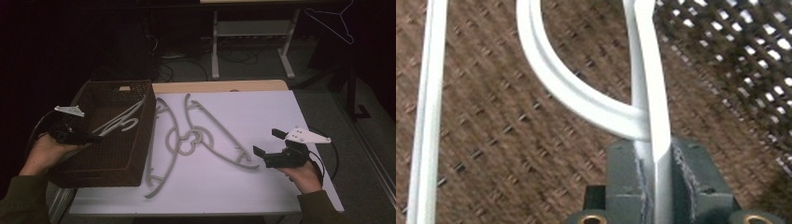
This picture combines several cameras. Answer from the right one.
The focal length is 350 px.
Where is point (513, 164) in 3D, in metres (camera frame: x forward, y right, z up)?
(0.217, -0.048, -0.032)

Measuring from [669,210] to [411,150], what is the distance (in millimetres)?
185

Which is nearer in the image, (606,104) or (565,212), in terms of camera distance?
(606,104)

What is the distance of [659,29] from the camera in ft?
0.82

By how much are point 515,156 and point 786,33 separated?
164mm

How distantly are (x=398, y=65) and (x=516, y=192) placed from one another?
11.3cm

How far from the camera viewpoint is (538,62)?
10.9 cm

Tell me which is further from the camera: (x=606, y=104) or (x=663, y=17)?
(x=663, y=17)

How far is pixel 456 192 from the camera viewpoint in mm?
211

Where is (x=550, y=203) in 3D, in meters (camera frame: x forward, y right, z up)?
(0.210, -0.025, -0.055)

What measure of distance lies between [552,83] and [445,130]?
14.2 cm

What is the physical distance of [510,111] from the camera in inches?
8.99

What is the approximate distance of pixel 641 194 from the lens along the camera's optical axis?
0.08m

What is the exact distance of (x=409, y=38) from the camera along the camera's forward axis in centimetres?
24.4

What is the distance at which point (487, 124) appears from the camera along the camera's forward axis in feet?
0.74

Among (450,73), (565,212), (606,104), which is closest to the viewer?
(606,104)

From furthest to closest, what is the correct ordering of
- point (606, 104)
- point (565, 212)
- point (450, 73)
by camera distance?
point (450, 73), point (565, 212), point (606, 104)

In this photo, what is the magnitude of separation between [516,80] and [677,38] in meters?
0.11

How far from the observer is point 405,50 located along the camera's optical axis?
9.49 inches

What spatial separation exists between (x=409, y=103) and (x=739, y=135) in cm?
21.1

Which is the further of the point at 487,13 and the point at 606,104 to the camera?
the point at 487,13

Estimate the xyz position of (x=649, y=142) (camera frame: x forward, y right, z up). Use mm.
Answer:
(101, 16, -9)

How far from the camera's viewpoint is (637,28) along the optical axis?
11.4cm
